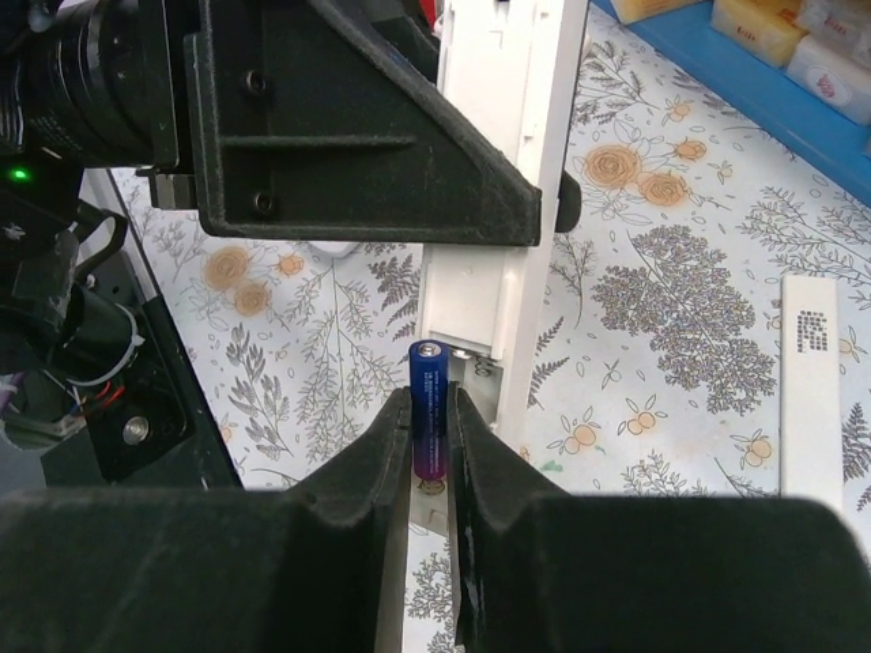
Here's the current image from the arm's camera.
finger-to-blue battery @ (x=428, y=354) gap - 2.0 centimeters
